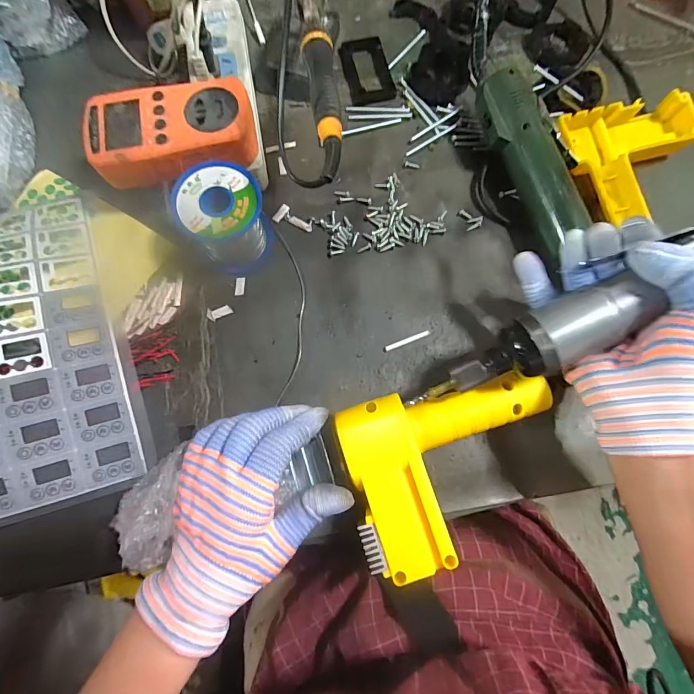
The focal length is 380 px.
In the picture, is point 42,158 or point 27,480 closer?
point 27,480

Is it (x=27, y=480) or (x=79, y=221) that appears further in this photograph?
(x=79, y=221)

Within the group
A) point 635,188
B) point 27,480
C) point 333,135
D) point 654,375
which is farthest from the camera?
point 635,188

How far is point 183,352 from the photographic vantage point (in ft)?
1.063

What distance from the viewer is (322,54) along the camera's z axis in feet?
0.939

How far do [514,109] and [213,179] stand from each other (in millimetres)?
260

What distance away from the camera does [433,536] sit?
24.7 centimetres

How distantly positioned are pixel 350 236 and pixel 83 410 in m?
0.261

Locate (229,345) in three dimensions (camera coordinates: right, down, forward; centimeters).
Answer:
(-9.9, -0.1, 32.5)

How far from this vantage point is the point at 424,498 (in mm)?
256

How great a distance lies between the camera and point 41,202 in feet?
1.152

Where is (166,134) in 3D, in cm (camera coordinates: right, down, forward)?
(-14.0, -16.4, 29.6)

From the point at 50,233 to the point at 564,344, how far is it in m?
0.419

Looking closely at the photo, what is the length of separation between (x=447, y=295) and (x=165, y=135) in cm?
26.1

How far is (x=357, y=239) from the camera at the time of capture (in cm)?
34.7

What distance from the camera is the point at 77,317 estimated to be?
12.19 inches

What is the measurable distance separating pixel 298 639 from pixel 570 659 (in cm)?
20.7

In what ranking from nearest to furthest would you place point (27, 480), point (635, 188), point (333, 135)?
point (333, 135) → point (27, 480) → point (635, 188)

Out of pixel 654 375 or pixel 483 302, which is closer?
pixel 654 375

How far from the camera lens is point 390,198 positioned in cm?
35.7

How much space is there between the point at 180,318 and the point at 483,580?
1.080ft

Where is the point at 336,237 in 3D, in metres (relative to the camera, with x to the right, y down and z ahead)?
(-0.009, -0.099, 0.347)

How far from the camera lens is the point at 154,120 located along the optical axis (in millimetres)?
298
